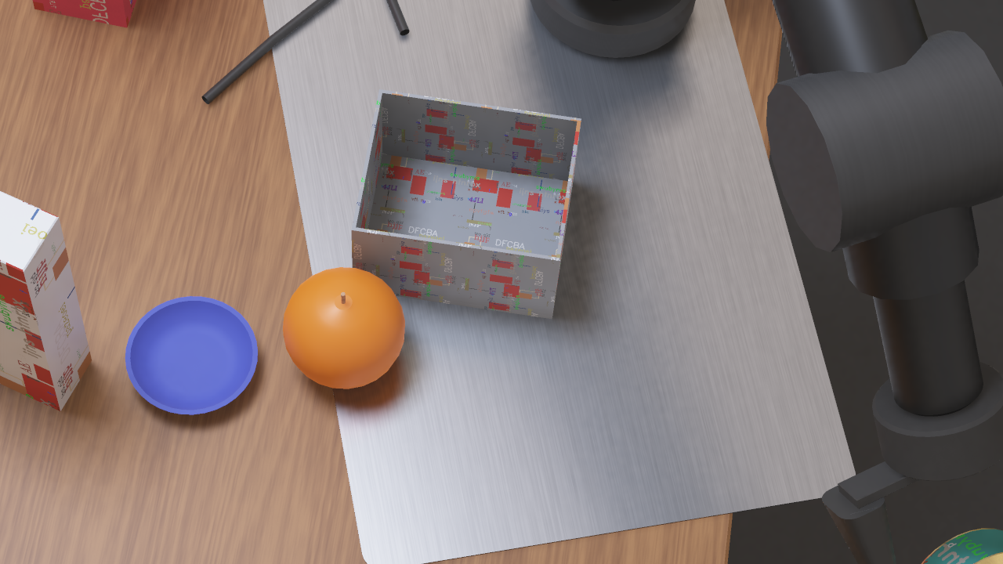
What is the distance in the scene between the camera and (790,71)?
240.4 centimetres

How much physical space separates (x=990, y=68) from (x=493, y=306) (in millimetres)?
442

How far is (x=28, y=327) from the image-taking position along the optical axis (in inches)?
55.80

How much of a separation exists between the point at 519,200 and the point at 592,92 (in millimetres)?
95

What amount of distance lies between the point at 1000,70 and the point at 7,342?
4.084 ft

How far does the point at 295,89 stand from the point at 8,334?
0.909ft

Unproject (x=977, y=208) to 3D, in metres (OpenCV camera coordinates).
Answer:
(0.437, -0.067, 2.343)

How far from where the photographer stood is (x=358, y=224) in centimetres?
150.2

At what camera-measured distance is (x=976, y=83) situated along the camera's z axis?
46.64 inches

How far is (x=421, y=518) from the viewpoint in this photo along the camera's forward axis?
1485 millimetres

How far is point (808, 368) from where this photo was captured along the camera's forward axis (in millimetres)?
1541

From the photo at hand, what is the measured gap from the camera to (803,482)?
1506 millimetres

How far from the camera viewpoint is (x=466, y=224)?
5.165ft

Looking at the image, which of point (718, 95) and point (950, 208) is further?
point (718, 95)

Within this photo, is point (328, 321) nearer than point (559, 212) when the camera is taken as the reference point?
Yes

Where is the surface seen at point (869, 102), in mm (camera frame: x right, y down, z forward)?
(170, -83, 1177)

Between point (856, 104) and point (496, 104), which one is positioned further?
point (496, 104)
